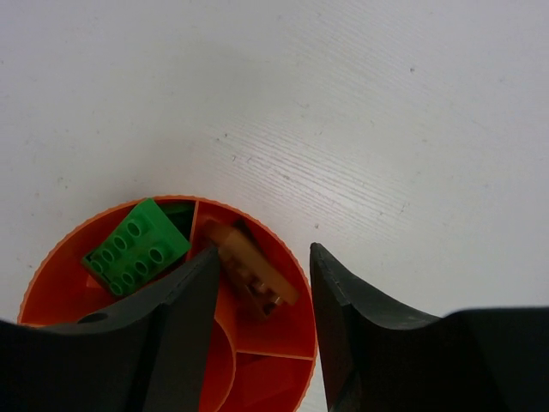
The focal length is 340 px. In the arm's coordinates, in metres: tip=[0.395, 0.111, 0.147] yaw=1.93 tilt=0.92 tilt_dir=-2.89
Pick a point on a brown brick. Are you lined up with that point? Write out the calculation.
Brown brick: at (254, 272)
Going straight down, the gripper lands at: (258, 246)
Offset right in the picture ≈ -0.003 m
Offset up in the picture ≈ -0.013 m
Picture right, in the arm's axes = (cos(yaw), sin(yaw)) = (cos(1.93), sin(1.93)) = (-0.352, 0.936)
Picture up, in the arm's axes = (-sin(yaw), cos(yaw)) = (-0.936, -0.352)
Move = offset right × picture right + offset up × picture up = -0.003 × (-0.352, 0.936) + (-0.013) × (-0.936, -0.352) = (0.013, 0.002) m
New position = tip + move = (0.395, 0.111) + (0.013, 0.002) = (0.408, 0.113) m
Length of the move = √(0.013² + 0.002²) = 0.013 m
Lined up (within 0.02 m)? 0.013 < 0.02, so yes
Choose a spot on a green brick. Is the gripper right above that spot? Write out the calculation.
Green brick: at (137, 246)
Going straight down, the gripper lands at: (258, 246)
Offset right in the picture ≈ -0.060 m
Offset up in the picture ≈ 0.002 m
Picture right, in the arm's axes = (cos(yaw), sin(yaw)) = (cos(1.93), sin(1.93)) = (-0.352, 0.936)
Picture up, in the arm's axes = (-sin(yaw), cos(yaw)) = (-0.936, -0.352)
Move = offset right × picture right + offset up × picture up = -0.060 × (-0.352, 0.936) + 0.002 × (-0.936, -0.352) = (0.019, -0.057) m
New position = tip + move = (0.395, 0.111) + (0.019, -0.057) = (0.414, 0.054) m
Length of the move = √(0.019² + (-0.057)²) = 0.060 m
Lined up (within 0.02 m)? 0.060 ≥ 0.02, so no
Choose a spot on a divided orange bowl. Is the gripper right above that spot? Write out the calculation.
Divided orange bowl: at (51, 257)
Going straight down, the gripper lands at: (258, 246)
Offset right in the picture ≈ -0.100 m
Offset up in the picture ≈ -0.003 m
Picture right, in the arm's axes = (cos(yaw), sin(yaw)) = (cos(1.93), sin(1.93)) = (-0.352, 0.936)
Picture up, in the arm's axes = (-sin(yaw), cos(yaw)) = (-0.936, -0.352)
Move = offset right × picture right + offset up × picture up = -0.100 × (-0.352, 0.936) + (-0.003) × (-0.936, -0.352) = (0.038, -0.093) m
New position = tip + move = (0.395, 0.111) + (0.038, -0.093) = (0.433, 0.018) m
Length of the move = √(0.038² + (-0.093)²) = 0.100 m
Lined up (within 0.02 m)? 0.100 ≥ 0.02, so no
